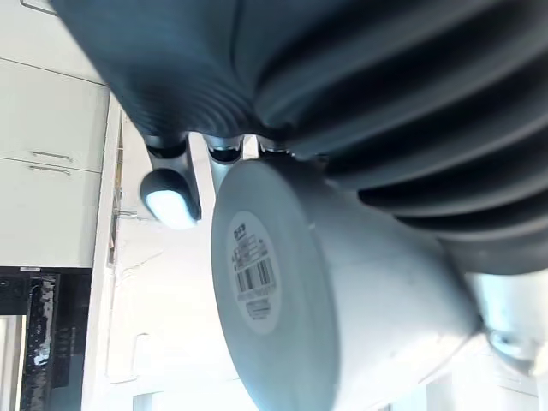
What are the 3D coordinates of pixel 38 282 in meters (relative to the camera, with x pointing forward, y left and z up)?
(0.977, 0.915, -0.262)

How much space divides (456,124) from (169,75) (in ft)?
0.20

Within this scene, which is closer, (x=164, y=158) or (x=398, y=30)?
(x=398, y=30)

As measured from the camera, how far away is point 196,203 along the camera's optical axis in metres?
0.12

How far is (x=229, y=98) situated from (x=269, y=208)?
0.03 m

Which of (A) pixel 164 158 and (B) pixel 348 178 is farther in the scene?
(A) pixel 164 158

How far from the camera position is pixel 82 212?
1052 millimetres

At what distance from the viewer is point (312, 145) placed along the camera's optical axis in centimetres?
6.1

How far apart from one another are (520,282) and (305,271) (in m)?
0.05

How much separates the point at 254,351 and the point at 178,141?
8.5cm

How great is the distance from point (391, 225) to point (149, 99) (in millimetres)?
75

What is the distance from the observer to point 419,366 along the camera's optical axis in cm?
7.4

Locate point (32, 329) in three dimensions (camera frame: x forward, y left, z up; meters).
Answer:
(0.959, 0.927, -0.434)

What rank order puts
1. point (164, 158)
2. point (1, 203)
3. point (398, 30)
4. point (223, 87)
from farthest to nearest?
point (1, 203) > point (164, 158) > point (223, 87) > point (398, 30)

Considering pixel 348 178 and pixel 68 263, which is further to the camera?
pixel 68 263

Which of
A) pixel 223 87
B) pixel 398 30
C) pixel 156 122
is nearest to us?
pixel 398 30

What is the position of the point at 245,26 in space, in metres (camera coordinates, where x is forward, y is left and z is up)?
(0.047, 0.006, 0.034)

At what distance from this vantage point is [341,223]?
6.8 cm

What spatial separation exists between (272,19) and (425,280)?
7.2cm

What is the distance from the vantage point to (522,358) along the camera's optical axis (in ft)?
0.23

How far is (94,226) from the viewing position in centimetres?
106.4

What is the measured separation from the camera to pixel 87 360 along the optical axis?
1004 millimetres

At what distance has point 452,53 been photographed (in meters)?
0.04
